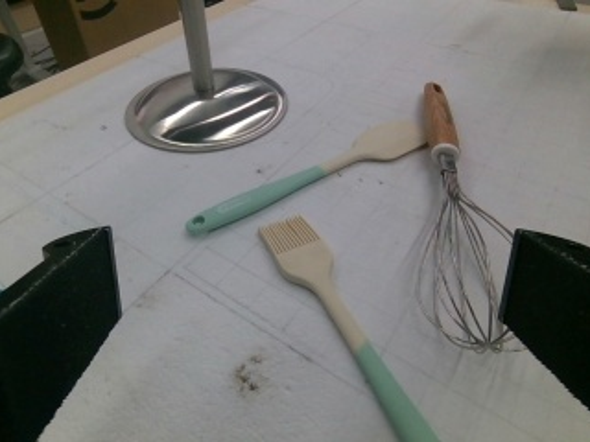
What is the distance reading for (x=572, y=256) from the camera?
8.1cm

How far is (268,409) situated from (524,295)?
0.416 feet

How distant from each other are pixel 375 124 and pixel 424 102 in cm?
4.6

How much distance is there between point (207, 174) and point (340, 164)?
99mm

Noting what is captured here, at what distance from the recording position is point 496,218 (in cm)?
26.7

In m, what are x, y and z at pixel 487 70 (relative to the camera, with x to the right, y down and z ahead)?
(0.195, -0.153, 0.418)

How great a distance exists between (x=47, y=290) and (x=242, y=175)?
235 millimetres

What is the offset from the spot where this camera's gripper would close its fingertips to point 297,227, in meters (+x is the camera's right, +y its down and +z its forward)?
(-0.001, -0.003, 0.139)

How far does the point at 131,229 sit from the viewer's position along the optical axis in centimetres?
25.4

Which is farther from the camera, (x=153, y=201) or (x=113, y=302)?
(x=153, y=201)

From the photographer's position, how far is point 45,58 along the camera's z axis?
1.92 meters

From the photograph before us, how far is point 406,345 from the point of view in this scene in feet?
0.67

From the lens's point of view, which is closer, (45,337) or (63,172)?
(45,337)

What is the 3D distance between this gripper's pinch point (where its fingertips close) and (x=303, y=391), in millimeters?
101

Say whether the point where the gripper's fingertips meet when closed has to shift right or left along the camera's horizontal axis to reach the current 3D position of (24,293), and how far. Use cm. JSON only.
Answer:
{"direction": "left", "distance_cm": 4.4}

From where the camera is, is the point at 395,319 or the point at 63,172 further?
the point at 63,172

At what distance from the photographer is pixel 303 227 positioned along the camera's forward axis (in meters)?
0.25

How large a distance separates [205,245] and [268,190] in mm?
59

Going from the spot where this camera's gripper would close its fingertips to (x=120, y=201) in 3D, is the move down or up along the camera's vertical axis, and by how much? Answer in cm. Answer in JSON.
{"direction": "up", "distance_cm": 2.1}

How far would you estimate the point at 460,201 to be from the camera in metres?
0.28

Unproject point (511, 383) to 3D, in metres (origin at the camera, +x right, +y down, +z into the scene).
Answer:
(0.100, 0.076, 0.191)

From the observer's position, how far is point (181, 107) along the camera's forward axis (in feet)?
1.15

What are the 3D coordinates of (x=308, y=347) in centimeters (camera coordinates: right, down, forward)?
(0.7, 6.3, 20.0)

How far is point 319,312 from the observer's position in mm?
214

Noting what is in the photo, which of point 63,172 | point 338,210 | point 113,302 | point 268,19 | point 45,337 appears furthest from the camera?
point 268,19

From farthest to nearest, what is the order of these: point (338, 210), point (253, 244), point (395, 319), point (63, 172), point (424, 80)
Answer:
point (424, 80), point (63, 172), point (338, 210), point (253, 244), point (395, 319)
